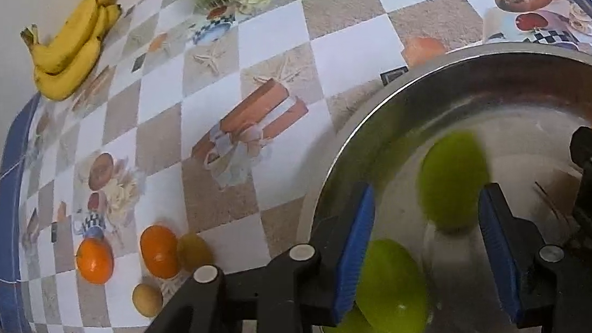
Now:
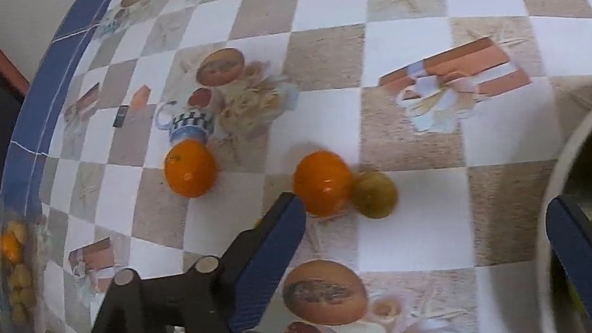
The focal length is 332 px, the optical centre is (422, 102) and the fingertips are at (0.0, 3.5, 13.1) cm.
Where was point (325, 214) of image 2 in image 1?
[171, 275]
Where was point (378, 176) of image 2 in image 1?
[190, 238]
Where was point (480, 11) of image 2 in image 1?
[266, 53]
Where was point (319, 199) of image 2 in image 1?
[157, 265]
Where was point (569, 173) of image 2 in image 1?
[321, 196]
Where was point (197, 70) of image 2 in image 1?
[88, 178]
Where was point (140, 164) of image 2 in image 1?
[73, 267]
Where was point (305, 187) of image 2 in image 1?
[145, 258]
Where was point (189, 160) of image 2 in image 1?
[88, 255]
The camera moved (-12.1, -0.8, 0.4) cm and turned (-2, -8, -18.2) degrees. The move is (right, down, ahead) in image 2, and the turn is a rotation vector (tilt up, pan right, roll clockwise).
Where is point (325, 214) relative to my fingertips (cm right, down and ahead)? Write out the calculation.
Same point in image 1: (171, 275)
Lens distortion: too large to triangulate
Depth ≈ 17.3 cm
Right of the camera ≈ -5.4 cm
Down from the camera ≈ 6.2 cm
From the fingertips = (right, down, depth) − fingertips = (-5.4, 6.2, 17.3) − (0.0, 3.5, 13.1) = (-5.4, 2.7, 4.2) cm
Between the fingers? no
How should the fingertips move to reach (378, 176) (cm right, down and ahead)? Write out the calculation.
Same point in image 1: (190, 238)
Lens distortion: too large to triangulate
Depth ≈ 17.9 cm
Right of the camera = (x − centre x) × depth ÷ focal length = (378 − 422) × 17.9 ÷ 332 = -2.4 cm
Down from the camera = (y − centre y) × depth ÷ focal length = (176 − 102) × 17.9 ÷ 332 = 4.0 cm
From the fingertips = (right, down, depth) − fingertips = (-2.4, 4.0, 17.9) − (0.0, 3.5, 13.1) = (-2.4, 0.5, 4.8) cm
Between the fingers? no
